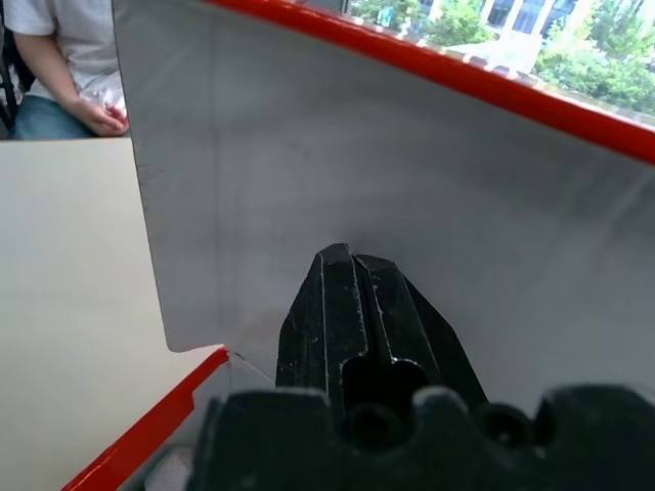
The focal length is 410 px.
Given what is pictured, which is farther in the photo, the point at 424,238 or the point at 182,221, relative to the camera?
the point at 182,221

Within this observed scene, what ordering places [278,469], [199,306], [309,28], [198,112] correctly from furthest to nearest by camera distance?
1. [199,306]
2. [198,112]
3. [309,28]
4. [278,469]

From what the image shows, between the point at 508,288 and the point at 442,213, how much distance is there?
0.02 meters

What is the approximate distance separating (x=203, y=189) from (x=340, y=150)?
0.173 ft

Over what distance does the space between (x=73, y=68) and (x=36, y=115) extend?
0.446ft

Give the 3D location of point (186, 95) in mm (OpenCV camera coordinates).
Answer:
(-37, -40, 108)

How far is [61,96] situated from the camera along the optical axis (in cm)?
90.4

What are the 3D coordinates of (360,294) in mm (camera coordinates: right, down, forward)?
(7, 9, 77)

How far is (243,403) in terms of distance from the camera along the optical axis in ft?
0.18

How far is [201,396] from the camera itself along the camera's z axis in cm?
17.1

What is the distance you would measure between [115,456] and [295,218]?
0.11 meters

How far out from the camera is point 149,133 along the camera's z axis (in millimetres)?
119

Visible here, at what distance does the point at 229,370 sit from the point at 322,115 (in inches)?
5.18

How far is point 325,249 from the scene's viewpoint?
10.4cm

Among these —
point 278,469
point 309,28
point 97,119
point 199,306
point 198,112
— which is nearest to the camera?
point 278,469

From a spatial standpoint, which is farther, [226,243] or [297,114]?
[226,243]

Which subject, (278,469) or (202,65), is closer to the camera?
(278,469)

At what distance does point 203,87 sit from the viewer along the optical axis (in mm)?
105

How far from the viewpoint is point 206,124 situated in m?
0.11

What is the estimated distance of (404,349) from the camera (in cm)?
6.4

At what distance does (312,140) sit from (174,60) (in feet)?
0.14

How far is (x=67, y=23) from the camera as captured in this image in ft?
2.91

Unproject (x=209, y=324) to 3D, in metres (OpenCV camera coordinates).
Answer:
(-0.047, 0.033, 0.166)
